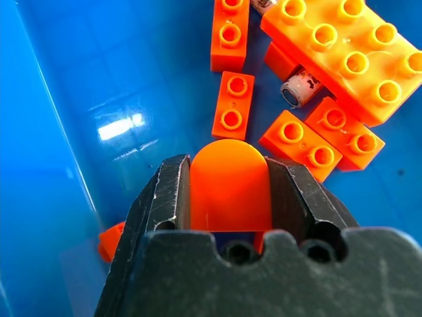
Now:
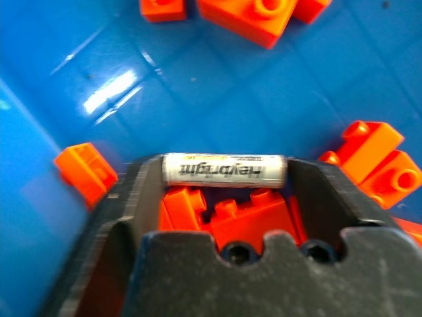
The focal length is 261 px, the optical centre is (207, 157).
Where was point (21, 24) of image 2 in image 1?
[106, 110]
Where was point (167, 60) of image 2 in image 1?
hidden
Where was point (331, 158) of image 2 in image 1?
hidden
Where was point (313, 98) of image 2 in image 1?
hidden
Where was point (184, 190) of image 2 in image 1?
hidden
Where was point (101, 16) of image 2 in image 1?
[174, 121]
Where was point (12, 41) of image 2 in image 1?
[94, 122]
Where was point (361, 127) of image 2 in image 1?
hidden
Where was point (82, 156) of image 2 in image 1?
hidden
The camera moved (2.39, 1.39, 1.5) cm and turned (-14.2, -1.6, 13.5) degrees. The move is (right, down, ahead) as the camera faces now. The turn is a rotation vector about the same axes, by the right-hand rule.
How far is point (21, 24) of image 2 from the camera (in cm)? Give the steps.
Match in image 1: (106, 110)
Lens distortion: small
Without the rotation = (106, 110) rotated by (14.2, 1.6, -13.5) degrees = (91, 67)
Shift in x = 91 - 21 = 70 px
Pixels from centre = 91 - 207 = -116 px
Depth = (focal length * move right - pixels from centre * move ahead) / shift = (261 * 2.39 - (-116) * 1.5) / 70 = (623.79 - (-174)) / 70 = 797.79 / 70 = 11.4 cm
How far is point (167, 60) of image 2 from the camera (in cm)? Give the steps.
Match in image 1: hidden, so can't triangulate
Depth ~ 10.9 cm
